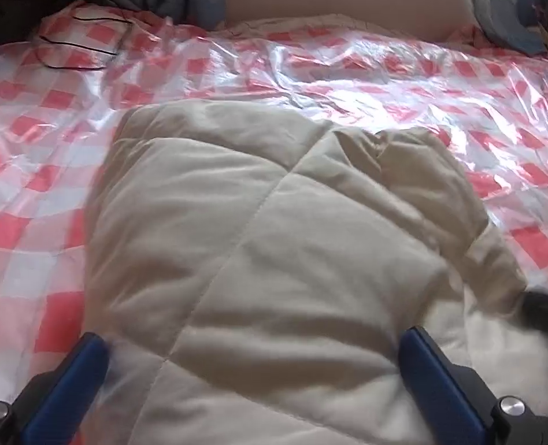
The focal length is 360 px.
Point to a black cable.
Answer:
(84, 46)

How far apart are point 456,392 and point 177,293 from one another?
0.291 ft

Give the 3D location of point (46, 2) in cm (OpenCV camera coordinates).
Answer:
(-51.6, -52.4, 58.9)

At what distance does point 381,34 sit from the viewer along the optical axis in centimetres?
89.7

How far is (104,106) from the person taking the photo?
529 mm

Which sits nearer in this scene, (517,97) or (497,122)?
(497,122)

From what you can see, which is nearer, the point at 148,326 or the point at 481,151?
the point at 148,326

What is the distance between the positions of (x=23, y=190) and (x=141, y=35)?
0.492m

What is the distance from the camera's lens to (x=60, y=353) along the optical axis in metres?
0.199

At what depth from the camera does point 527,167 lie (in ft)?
1.418

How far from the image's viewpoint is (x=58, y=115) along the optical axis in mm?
501

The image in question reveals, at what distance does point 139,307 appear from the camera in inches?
4.37

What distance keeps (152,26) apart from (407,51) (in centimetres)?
61.0

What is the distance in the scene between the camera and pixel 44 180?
375 millimetres

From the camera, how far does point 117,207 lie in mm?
145

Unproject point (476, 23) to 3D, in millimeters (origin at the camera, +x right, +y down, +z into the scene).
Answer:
(737, -716, 987)

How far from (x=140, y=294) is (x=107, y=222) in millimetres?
47

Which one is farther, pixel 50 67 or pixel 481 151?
pixel 50 67

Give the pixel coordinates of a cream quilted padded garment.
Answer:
(275, 289)
